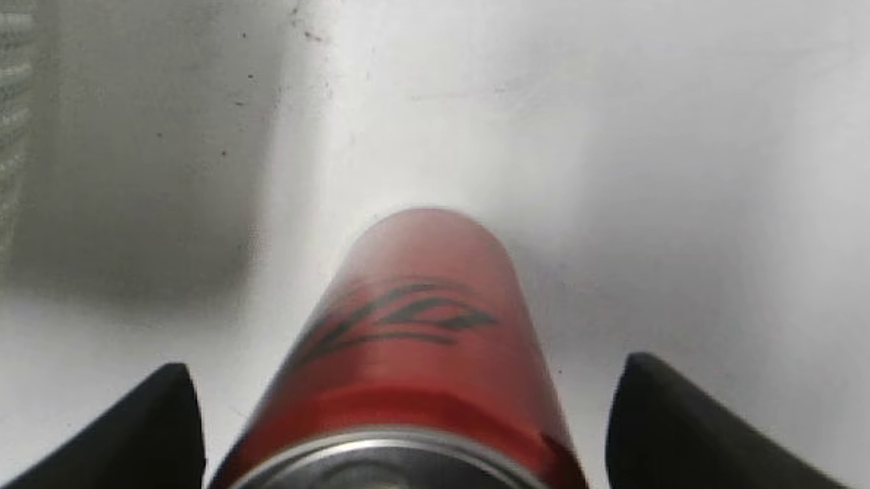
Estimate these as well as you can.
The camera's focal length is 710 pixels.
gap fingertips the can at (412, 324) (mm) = 18
